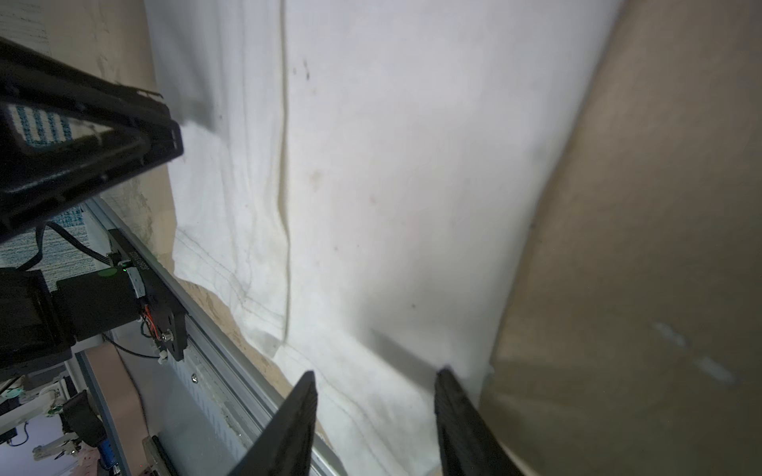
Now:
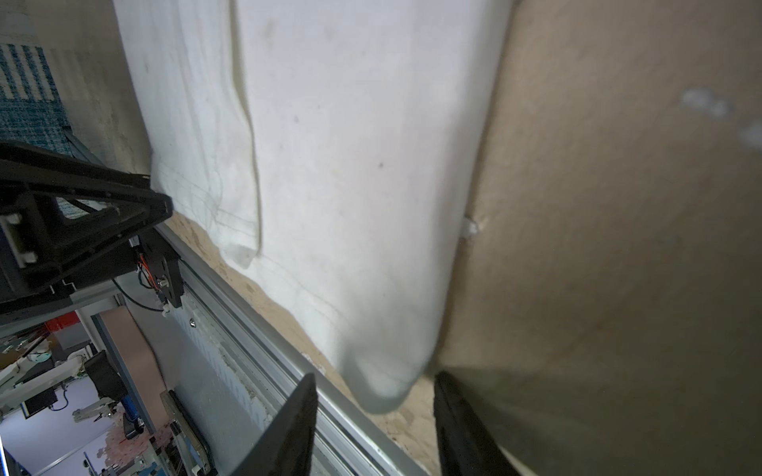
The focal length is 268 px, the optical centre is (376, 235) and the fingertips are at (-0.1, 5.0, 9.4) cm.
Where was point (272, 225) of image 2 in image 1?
[300, 320]
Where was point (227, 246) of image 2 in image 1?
[251, 330]
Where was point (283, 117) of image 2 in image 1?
[323, 241]
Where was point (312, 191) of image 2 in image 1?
[345, 306]
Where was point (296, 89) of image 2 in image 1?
[337, 225]
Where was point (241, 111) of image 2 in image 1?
[281, 226]
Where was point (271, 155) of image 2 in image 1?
[306, 265]
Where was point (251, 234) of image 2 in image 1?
[278, 326]
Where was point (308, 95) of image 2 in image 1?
[348, 233]
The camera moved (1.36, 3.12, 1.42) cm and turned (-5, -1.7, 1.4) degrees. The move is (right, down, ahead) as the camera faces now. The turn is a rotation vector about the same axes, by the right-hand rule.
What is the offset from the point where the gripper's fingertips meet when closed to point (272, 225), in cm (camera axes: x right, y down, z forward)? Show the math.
Same point in image 1: (300, 320)
Lens distortion: small, but non-square pixels can throw off triangulation
Depth ≈ 11.3 cm
Right of the camera = (x − centre x) × depth ÷ focal length = (272 − 376) × 11.3 ÷ 268 = -4.4 cm
Down from the camera = (y − centre y) × depth ÷ focal length = (225 − 235) × 11.3 ÷ 268 = -0.4 cm
Offset = (right, down, depth) − fingertips = (-4.4, -0.4, 11.3) − (-0.1, 5.0, 9.4) = (-4.3, -5.4, 1.9) cm
Between the fingers? no
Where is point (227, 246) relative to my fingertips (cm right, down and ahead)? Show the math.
Same point in image 1: (251, 330)
Lens distortion: small, but non-square pixels can throw off triangulation
Depth ≈ 13.7 cm
Right of the camera = (x − centre x) × depth ÷ focal length = (227 − 376) × 13.7 ÷ 268 = -7.6 cm
Down from the camera = (y − centre y) × depth ÷ focal length = (246 − 235) × 13.7 ÷ 268 = 0.6 cm
Offset = (right, down, depth) − fingertips = (-7.6, 0.6, 13.7) − (-0.1, 5.0, 9.4) = (-7.5, -4.4, 4.3) cm
Between the fingers? no
